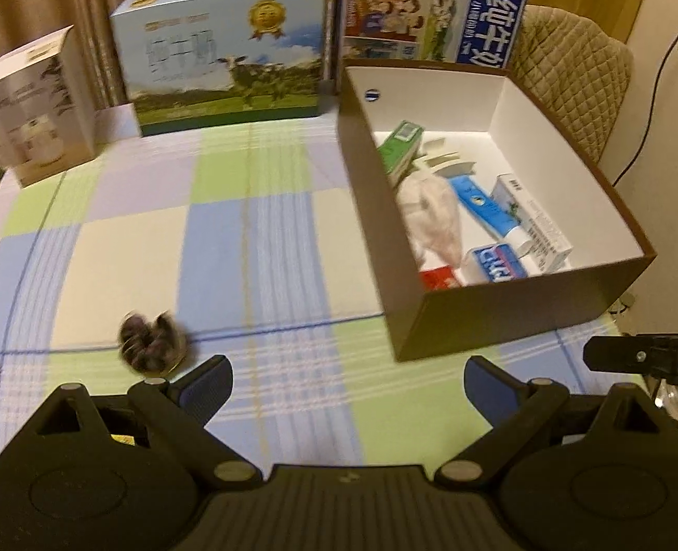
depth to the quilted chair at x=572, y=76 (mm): 612
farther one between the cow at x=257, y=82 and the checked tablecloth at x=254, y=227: cow
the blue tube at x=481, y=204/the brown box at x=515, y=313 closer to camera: brown box
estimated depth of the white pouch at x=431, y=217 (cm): 37
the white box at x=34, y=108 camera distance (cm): 35
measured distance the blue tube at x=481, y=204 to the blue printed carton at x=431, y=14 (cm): 30
